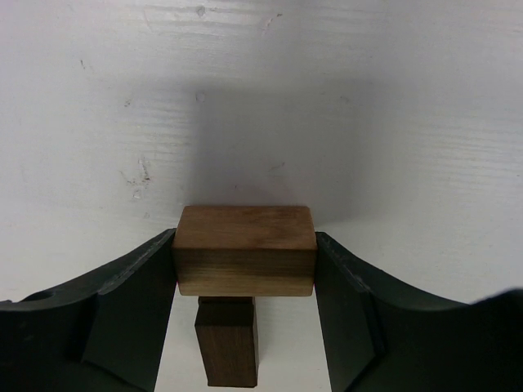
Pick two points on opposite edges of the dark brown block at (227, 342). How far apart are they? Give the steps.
Physical size ≈ 3.0 cm
Opposite edges: (198, 342), (257, 342)
Apparent size = 257 − 198 = 59 px
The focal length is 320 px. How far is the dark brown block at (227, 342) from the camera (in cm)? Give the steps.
Depth = focal length × physical size ÷ apparent size = 320 × 3.0 ÷ 59 = 16.3 cm
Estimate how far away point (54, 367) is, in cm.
6.1
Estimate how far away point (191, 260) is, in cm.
13.2
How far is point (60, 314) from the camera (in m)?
0.06
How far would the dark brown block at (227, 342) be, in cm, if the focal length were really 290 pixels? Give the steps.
Depth = focal length × physical size ÷ apparent size = 290 × 3.0 ÷ 59 = 14.7 cm
